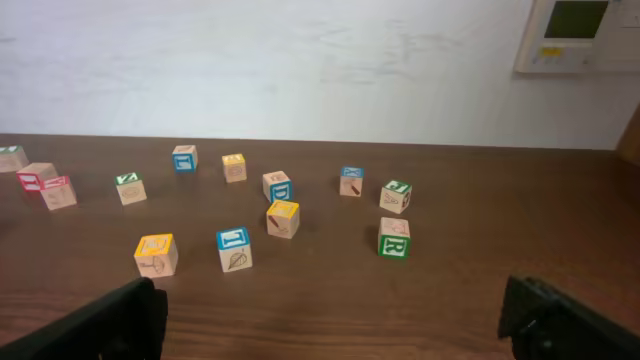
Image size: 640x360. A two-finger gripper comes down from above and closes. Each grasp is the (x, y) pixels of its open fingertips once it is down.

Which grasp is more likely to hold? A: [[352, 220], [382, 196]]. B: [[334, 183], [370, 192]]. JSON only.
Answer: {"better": "B", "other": "misses"}

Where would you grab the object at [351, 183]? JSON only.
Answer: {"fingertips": [[336, 199], [363, 179]]}

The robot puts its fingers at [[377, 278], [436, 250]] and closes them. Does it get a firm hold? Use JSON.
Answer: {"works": false, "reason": "slips"}

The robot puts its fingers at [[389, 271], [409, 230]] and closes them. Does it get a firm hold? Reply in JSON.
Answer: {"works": true}

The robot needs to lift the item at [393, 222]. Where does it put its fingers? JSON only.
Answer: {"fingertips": [[367, 244], [415, 249]]}

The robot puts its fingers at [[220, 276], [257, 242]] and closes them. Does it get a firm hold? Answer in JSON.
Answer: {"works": true}

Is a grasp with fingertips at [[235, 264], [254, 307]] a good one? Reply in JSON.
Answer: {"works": false, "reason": "finger_hits_object"}

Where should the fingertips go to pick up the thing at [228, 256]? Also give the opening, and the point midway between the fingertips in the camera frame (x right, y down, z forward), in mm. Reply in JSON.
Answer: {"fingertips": [[209, 261], [260, 250]], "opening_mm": 52, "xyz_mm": [-85, 80, 338]}

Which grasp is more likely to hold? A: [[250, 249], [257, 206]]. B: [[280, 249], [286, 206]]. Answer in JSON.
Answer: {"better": "B", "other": "misses"}

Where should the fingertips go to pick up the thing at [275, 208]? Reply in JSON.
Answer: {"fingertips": [[263, 220], [305, 231]]}

